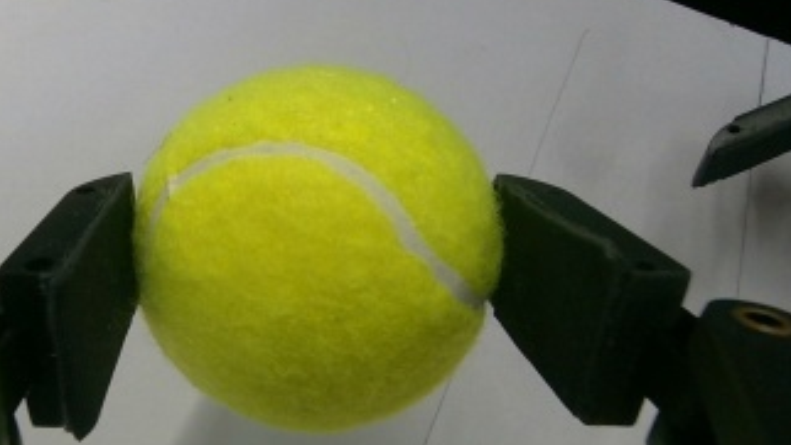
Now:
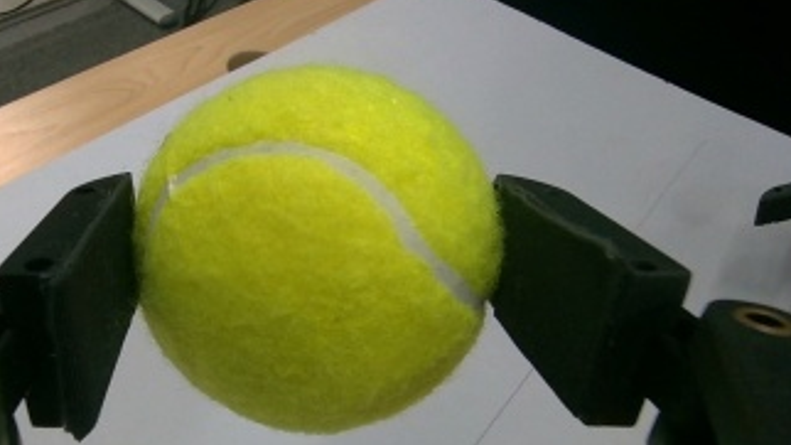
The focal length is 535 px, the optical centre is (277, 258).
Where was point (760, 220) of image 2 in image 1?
[704, 179]
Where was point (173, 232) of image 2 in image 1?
moved
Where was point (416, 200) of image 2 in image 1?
moved
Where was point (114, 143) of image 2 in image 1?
out of view
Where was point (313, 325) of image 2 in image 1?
moved
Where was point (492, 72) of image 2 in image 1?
out of view
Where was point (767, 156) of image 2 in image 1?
[663, 41]
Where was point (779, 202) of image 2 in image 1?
[731, 153]
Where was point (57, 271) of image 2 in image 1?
on the gripper
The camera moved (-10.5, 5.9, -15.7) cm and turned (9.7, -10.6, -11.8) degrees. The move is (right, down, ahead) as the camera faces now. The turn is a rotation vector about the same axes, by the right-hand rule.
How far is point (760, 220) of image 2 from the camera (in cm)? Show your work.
Match in image 1: (704, 179)
Lens distortion: small
Without the rotation = (704, 179) rotated by (-9.7, 10.6, 11.8) degrees = (897, 381)
Shift in y = 381 - 220 = 161 px
Pixels from centre = 381 - 258 = 123 px
Depth = (focal length · move down - pixels from centre · move ahead) / shift = (535 · 5.9 - 123 · (-15.7)) / 161 = (3156.5 - (-1931.1)) / 161 = 5087.6 / 161 = 31.6 cm
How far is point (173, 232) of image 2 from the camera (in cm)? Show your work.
Match in image 1: it moved, so can't triangulate
Depth ≈ 9.3 cm
